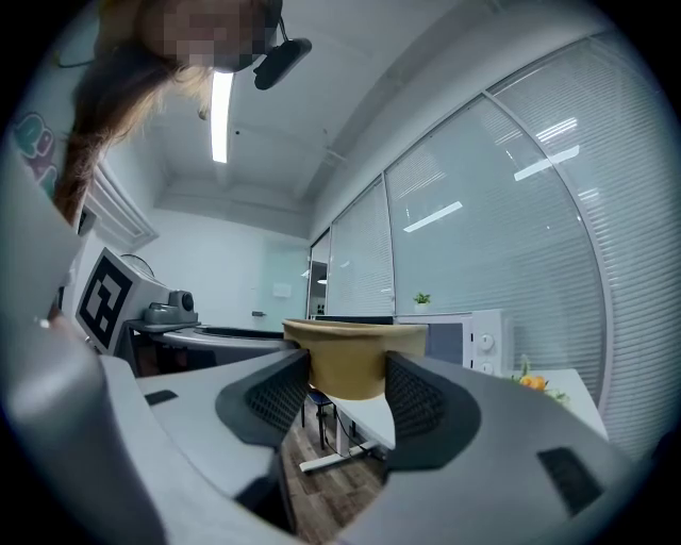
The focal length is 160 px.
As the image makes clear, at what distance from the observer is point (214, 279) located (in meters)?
2.09

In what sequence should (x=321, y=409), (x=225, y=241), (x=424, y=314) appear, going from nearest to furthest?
1. (x=424, y=314)
2. (x=321, y=409)
3. (x=225, y=241)

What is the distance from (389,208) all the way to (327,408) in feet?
6.82

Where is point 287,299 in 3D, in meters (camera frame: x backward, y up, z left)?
(-2.572, -0.446, 0.923)

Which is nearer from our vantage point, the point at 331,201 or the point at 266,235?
the point at 331,201

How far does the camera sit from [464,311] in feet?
2.11

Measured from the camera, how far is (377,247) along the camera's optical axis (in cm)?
129.8

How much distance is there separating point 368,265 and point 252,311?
197.7cm

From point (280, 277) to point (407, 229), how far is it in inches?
86.24

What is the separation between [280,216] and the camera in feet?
9.33

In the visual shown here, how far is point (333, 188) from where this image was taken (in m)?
2.37

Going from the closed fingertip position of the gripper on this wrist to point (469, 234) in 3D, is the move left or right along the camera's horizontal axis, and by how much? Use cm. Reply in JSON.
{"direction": "right", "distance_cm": 63.3}

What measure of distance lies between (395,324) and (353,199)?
5.018 feet

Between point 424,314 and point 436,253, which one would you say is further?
point 436,253

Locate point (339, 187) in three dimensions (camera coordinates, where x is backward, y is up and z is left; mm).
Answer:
(-2158, 1225, 50)

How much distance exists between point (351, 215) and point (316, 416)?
7.119ft

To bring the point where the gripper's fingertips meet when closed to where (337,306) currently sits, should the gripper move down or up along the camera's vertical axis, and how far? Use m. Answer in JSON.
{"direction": "down", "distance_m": 0.304}

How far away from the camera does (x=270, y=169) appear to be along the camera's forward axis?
7.720 feet

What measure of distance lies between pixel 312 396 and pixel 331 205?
91.52 inches

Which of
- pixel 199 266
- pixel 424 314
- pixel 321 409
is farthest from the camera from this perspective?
pixel 199 266

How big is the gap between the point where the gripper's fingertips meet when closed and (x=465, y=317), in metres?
0.48

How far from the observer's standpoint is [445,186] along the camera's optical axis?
0.81 m

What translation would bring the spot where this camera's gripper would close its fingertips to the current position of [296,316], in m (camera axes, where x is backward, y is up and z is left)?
(-2.469, -0.679, 0.778)

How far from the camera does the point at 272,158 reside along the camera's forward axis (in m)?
2.13

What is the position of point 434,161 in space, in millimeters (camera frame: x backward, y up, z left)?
(-877, 758, -619)

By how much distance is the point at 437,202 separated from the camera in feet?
2.78

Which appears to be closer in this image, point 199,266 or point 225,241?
point 199,266
